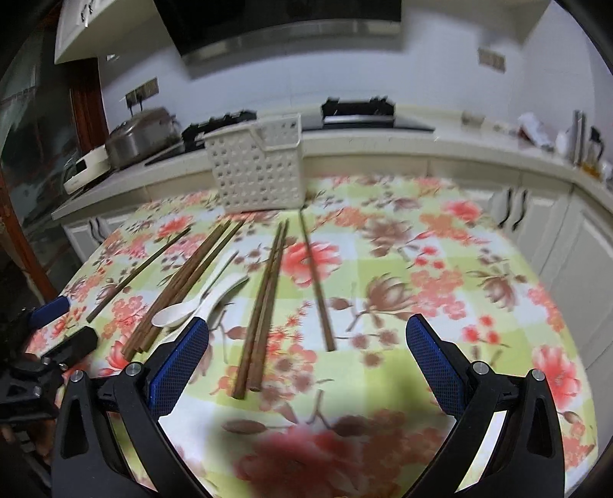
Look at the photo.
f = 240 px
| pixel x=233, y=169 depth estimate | 342 mm |
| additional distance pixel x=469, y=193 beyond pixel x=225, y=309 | 239 mm |
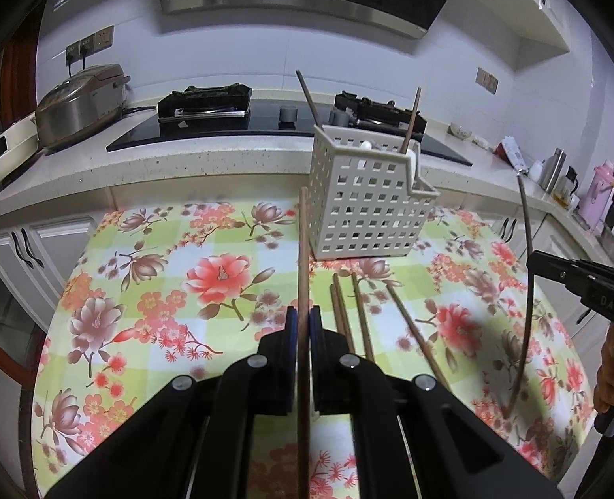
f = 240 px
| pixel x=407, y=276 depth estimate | 302 mm |
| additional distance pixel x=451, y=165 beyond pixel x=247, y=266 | 150 mm |
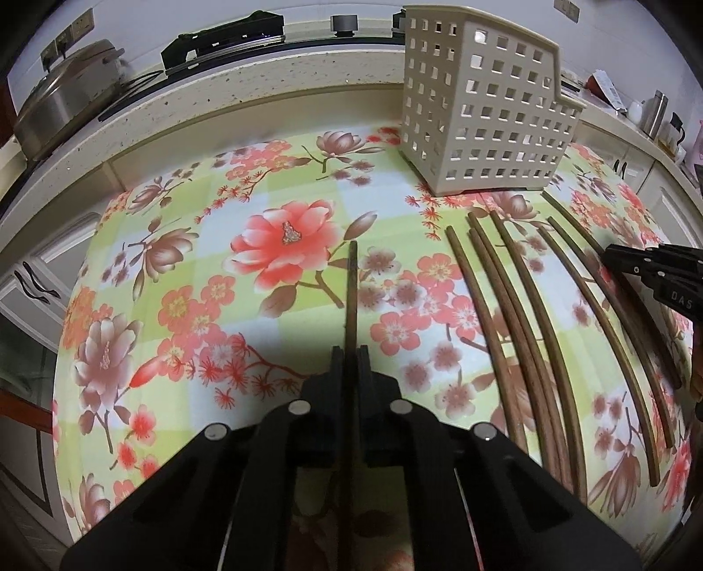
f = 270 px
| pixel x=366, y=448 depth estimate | 66 mm |
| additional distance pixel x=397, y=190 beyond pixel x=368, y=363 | 98 mm |
